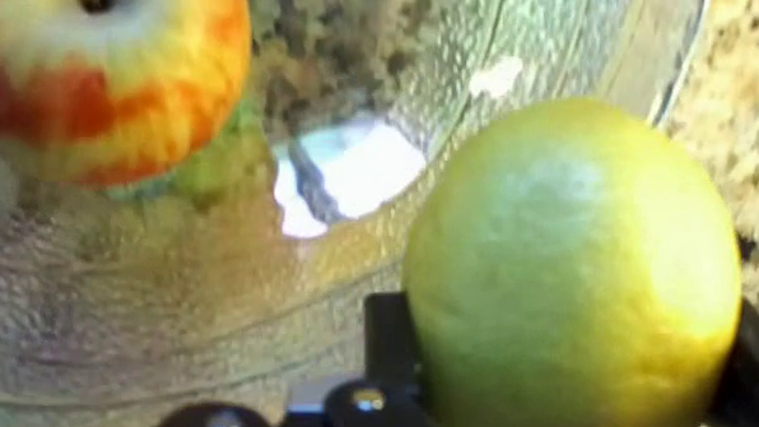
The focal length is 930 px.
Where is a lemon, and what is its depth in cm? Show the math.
Pixel: (573, 297)
Edges: (429, 200), (710, 401)
Span in pixels = √((710 - 429)² + (401 - 200)²) = 345 px
Physical span ≈ 5.4 cm
Depth = focal length · physical span / span in pixels = 930 · 5.4 / 345 = 14.6 cm
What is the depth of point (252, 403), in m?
0.254
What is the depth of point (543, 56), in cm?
29.9
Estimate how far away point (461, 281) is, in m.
0.143
